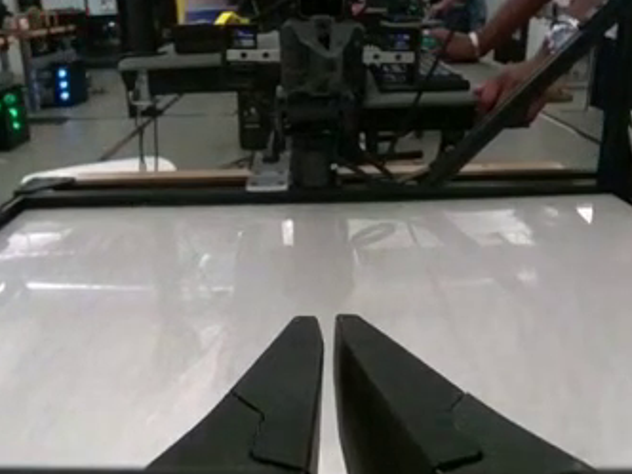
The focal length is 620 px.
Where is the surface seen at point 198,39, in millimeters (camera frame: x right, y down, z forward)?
(-211, -354, 1095)

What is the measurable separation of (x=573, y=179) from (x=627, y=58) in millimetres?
156

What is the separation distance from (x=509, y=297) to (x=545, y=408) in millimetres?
147

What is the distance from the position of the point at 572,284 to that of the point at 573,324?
0.234 feet

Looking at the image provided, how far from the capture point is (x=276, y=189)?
74.8 cm

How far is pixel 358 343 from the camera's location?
0.310 feet

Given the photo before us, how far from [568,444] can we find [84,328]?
343 millimetres

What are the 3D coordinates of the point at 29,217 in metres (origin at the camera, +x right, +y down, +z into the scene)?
(-0.338, -0.023, 0.704)

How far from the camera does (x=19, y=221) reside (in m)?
0.691

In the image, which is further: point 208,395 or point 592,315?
point 592,315

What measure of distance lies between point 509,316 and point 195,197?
0.414 m

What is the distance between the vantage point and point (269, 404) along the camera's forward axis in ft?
0.238

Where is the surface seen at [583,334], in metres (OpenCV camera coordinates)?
(0.190, 0.070, 0.452)

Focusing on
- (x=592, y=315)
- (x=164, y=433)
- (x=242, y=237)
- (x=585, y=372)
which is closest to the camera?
(x=164, y=433)

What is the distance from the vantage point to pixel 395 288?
1.729 feet

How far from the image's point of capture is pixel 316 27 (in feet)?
1.827

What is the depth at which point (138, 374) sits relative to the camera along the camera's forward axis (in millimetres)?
411

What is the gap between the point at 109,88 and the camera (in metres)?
5.480

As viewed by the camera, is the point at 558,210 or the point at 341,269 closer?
the point at 341,269

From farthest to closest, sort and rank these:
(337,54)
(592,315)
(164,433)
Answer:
(337,54), (592,315), (164,433)

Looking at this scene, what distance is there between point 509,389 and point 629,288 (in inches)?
7.66

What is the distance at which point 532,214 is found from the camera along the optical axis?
0.694m

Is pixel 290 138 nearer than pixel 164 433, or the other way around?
pixel 164 433
